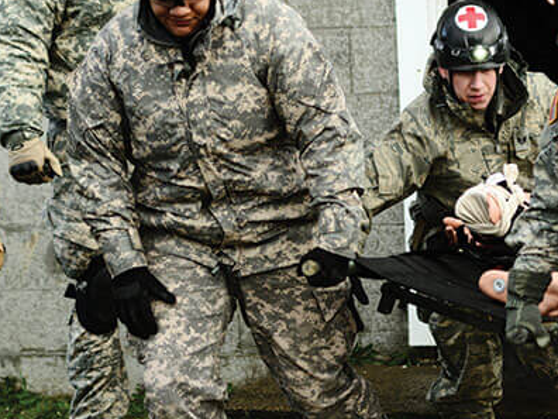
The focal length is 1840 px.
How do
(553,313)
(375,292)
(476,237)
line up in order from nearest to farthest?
(553,313) → (476,237) → (375,292)

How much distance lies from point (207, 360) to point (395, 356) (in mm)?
2661

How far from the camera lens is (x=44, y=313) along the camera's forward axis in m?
8.55

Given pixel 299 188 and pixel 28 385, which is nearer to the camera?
pixel 299 188

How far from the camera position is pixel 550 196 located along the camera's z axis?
207 inches

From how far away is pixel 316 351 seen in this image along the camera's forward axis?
582cm

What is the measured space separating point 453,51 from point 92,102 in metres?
1.58

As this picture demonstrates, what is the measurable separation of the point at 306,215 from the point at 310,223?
1.7 inches

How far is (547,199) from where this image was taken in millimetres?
5273

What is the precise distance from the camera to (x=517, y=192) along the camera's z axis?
6.59 m

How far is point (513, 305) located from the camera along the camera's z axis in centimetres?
528

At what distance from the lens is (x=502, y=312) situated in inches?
228

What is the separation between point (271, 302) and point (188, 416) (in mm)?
465

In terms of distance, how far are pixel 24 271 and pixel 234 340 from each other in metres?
1.02

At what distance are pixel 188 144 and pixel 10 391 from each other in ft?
10.6

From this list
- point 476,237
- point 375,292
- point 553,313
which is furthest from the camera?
point 375,292

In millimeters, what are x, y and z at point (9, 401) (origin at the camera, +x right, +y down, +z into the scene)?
(-1233, 879, 8551)

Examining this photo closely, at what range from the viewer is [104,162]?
5.75m

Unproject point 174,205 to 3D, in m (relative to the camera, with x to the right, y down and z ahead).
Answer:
(-0.33, -0.01, 5.78)

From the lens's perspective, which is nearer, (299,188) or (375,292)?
(299,188)

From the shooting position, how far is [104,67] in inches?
226

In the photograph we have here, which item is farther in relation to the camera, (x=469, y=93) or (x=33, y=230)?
(x=33, y=230)

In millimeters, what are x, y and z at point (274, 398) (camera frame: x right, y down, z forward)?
(-21, 823, 8034)
